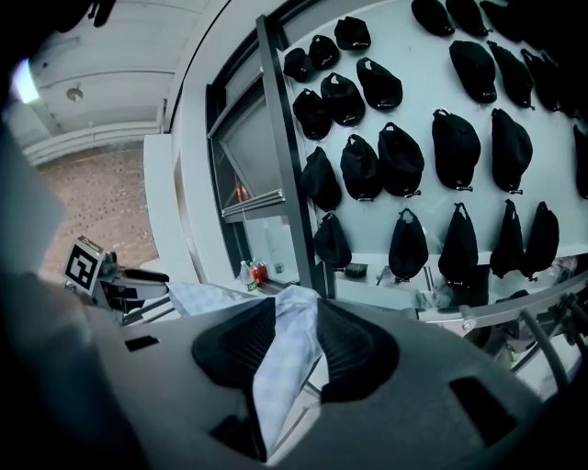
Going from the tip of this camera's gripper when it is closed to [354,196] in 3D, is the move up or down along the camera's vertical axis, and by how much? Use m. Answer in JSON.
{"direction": "up", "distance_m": 0.182}

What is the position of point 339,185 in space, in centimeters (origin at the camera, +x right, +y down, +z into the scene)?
(17.5, -18.5, 55.1)

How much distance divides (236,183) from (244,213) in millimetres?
530

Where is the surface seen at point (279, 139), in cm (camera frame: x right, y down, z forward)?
(-8.0, -40.5, 54.9)

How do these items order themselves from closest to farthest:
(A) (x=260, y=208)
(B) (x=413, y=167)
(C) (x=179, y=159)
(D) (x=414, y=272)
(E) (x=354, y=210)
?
(B) (x=413, y=167) < (D) (x=414, y=272) < (E) (x=354, y=210) < (A) (x=260, y=208) < (C) (x=179, y=159)

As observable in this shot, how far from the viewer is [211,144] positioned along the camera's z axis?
1039 millimetres

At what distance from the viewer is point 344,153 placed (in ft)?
1.45

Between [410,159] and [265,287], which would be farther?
[265,287]

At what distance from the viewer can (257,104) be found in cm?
72.5

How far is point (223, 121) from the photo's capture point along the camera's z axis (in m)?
0.85

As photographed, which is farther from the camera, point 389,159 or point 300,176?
point 300,176

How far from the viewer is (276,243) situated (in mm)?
1138

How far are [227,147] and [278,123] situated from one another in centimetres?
89.6

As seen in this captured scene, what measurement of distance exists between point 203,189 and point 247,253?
75.9cm

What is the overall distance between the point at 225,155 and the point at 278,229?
890mm

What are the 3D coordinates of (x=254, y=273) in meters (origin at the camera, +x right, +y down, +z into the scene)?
(-0.371, 0.369, 1.116)

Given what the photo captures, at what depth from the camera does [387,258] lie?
0.51 meters

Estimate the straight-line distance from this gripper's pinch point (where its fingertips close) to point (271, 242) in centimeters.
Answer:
109.2

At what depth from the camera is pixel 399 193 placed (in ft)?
1.26

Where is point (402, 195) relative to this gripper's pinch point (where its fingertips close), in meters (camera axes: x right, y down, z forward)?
(0.354, -0.165, 0.279)

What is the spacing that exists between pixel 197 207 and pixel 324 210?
108.7 centimetres

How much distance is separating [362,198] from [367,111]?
0.35 m

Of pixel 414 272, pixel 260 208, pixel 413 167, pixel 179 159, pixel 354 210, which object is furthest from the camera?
pixel 179 159

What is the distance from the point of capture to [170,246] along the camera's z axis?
0.87m

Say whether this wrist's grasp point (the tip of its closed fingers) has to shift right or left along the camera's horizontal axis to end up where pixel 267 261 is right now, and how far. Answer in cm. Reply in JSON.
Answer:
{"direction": "left", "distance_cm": 27.7}

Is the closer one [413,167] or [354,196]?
[413,167]

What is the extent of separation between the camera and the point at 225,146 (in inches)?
43.83
